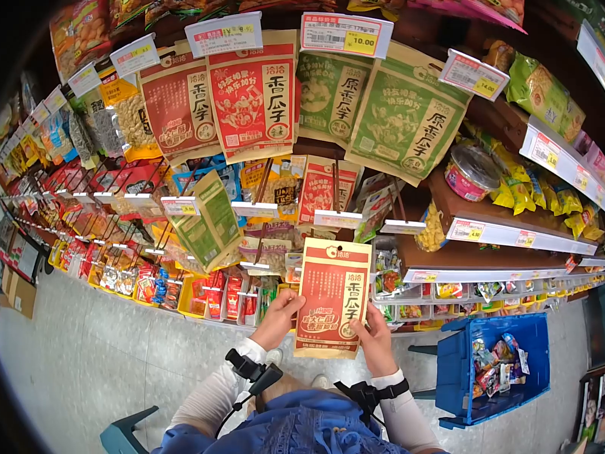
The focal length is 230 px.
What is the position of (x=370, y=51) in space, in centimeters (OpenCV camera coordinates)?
(5.8, -17.0, 16.8)

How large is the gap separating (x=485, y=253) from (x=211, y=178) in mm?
766

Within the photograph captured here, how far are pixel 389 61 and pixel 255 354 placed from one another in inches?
20.07

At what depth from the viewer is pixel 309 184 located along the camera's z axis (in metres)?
0.571

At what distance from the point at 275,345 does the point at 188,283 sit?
1.020m

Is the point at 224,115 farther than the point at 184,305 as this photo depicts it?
No

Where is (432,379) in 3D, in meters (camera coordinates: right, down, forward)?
(0.771, 0.948, 1.036)

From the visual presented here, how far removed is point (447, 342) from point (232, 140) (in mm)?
1010

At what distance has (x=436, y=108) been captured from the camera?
28.6cm

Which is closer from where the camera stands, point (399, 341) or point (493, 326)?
point (493, 326)

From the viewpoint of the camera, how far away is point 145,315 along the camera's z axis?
122.0 centimetres

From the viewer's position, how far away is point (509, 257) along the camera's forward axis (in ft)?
1.711

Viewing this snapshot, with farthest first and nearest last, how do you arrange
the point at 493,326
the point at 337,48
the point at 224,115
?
the point at 493,326 > the point at 224,115 > the point at 337,48

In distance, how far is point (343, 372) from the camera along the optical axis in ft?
3.663

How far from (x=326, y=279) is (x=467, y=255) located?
0.427m

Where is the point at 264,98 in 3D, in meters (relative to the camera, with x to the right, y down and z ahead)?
(-0.062, -0.194, 0.311)

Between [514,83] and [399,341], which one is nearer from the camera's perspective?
[514,83]

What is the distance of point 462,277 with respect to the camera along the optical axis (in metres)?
0.494

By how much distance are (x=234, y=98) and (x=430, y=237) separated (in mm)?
489

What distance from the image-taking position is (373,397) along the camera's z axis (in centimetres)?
32.0

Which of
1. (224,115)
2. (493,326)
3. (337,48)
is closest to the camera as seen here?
(337,48)

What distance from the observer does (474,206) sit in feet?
1.139

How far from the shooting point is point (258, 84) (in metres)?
0.290
